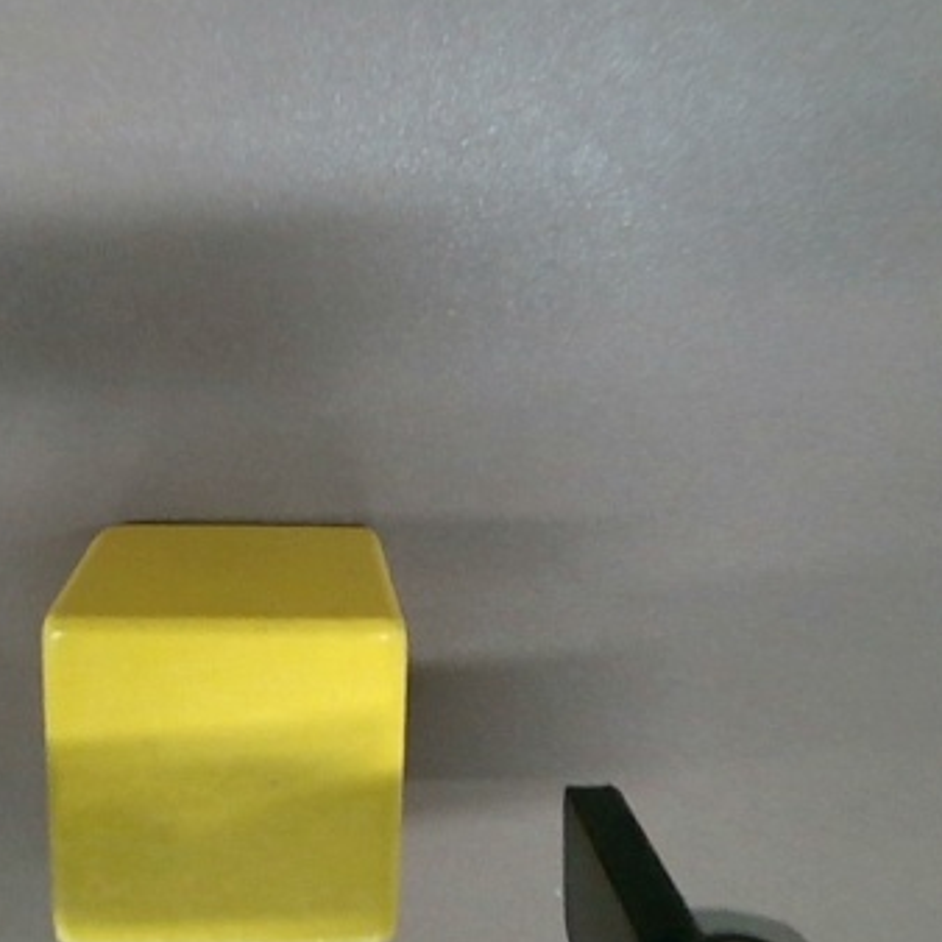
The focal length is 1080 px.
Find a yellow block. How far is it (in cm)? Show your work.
Location: (221, 656)
Edges: (48, 735), (402, 735)
Size in the image = 402 - 48 = 354 px
True size ≈ 4.9 cm
Distance = focal length · true size / size in the image = 1080 · 4.9 / 354 = 14.9 cm
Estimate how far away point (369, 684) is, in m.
0.149
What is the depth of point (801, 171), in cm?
18.0
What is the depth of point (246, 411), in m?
0.185
